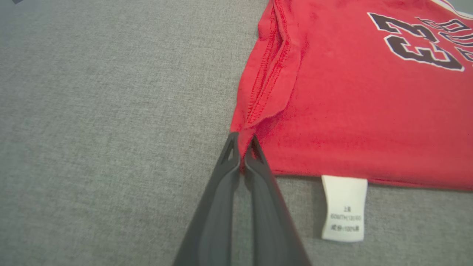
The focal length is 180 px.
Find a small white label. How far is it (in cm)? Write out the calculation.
Location: (345, 188)
Edge pixels: (340, 241), (344, 177)
Apparent size = √((344 - 340)² + (241 - 177)²) = 64 px
Physical size ≈ 3.5 cm
Distance from the camera = focal length × physical size / apparent size = 180 × 3.5 / 64 = 9.8 cm
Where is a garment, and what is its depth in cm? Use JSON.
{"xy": [353, 108], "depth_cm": 13.0}
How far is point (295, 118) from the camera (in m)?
0.122
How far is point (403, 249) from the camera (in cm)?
9.5
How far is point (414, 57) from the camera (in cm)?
16.6
